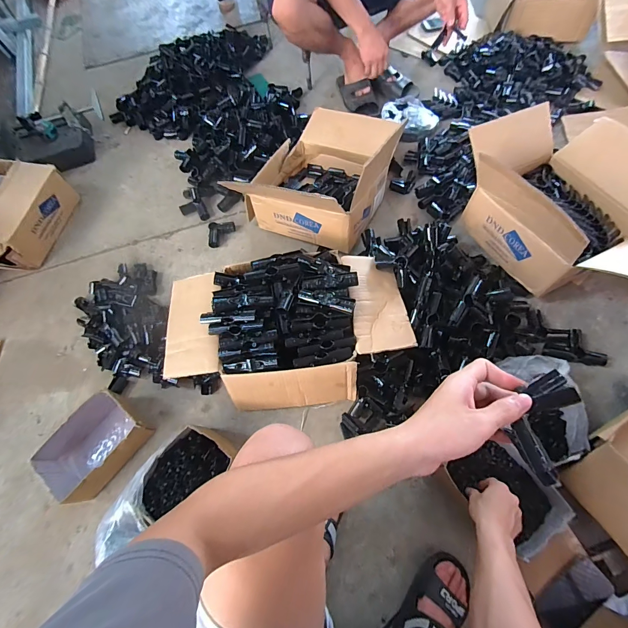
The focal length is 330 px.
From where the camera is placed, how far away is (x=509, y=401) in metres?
0.32

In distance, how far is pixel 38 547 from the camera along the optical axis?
28.89 inches

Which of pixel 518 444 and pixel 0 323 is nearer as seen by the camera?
pixel 518 444

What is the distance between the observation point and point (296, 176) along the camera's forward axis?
3.628 feet

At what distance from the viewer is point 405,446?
0.987ft

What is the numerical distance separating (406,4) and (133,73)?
124.4 centimetres

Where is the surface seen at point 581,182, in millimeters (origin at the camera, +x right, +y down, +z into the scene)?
(746, -366, 924)

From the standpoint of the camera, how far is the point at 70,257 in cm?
105.0

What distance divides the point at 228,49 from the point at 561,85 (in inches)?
52.73

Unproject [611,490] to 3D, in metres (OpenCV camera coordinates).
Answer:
(0.570, 0.339, 0.629)

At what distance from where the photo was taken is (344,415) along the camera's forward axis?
2.593ft

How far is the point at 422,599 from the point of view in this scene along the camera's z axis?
592 millimetres

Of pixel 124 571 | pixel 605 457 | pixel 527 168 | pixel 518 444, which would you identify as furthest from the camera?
pixel 527 168

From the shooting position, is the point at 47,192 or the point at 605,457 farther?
the point at 47,192

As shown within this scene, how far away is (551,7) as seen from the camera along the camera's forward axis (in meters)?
1.40

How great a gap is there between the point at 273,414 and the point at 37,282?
856 mm

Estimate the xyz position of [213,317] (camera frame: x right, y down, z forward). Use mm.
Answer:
(-226, 8, 739)

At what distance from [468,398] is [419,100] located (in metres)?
1.33

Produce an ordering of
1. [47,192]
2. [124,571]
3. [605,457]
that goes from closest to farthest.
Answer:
[124,571]
[605,457]
[47,192]

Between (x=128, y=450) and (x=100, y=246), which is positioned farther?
(x=100, y=246)

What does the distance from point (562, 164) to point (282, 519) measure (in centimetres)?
116.4

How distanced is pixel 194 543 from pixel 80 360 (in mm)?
869

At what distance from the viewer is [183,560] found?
269mm
